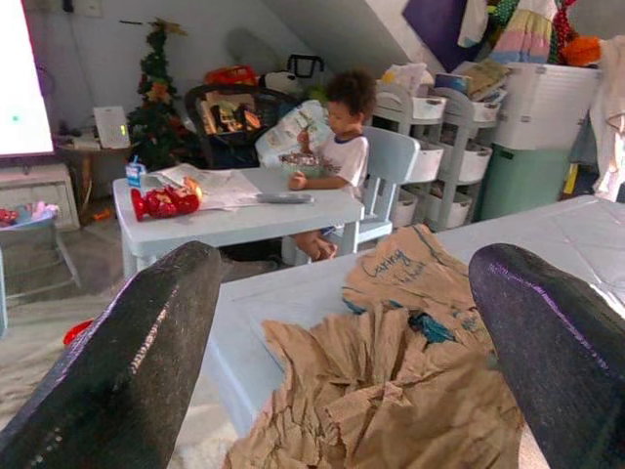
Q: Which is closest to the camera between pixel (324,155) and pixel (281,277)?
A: Pixel (281,277)
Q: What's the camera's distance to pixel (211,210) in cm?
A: ~113.7 centimetres
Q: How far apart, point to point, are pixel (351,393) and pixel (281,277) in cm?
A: ~15.7 centimetres
